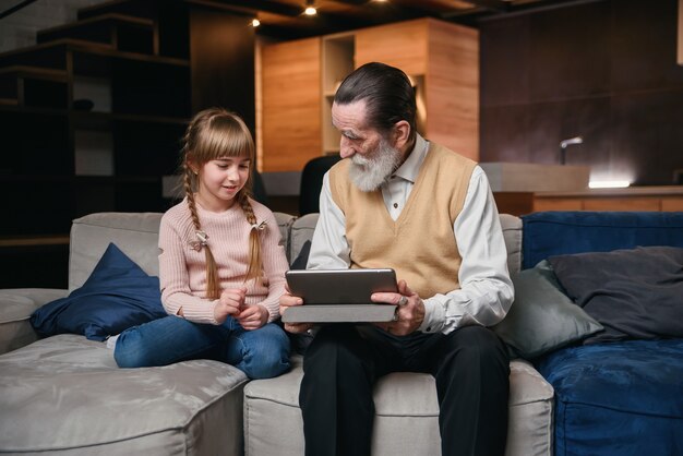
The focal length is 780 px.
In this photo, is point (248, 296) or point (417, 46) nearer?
point (248, 296)

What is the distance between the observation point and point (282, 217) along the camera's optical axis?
8.77ft

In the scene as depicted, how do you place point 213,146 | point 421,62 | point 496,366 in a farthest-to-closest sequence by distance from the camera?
point 421,62, point 213,146, point 496,366

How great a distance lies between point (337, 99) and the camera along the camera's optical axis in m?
2.04

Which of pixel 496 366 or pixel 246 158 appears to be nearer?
pixel 496 366

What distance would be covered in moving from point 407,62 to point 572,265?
3952mm

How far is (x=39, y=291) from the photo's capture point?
2.65 metres

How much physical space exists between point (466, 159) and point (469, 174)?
5 cm

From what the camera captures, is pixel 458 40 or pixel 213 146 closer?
pixel 213 146

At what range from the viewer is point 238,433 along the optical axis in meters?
1.95

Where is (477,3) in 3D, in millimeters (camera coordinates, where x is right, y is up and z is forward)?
(1033, 1705, 5930)

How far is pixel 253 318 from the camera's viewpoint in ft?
6.82

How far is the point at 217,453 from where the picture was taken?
71.8 inches

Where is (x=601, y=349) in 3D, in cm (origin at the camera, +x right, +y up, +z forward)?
(71, -33, 212)

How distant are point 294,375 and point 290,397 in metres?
0.13

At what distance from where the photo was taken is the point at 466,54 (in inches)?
255

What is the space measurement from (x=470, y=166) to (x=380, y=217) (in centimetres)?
27

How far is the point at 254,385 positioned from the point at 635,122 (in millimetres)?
4880

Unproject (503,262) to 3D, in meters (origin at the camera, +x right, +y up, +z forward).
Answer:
(0.40, -0.09, 1.93)

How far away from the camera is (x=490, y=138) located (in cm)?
665

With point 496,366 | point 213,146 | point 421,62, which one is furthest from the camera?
point 421,62

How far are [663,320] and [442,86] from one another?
4184 millimetres

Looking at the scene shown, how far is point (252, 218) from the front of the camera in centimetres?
230
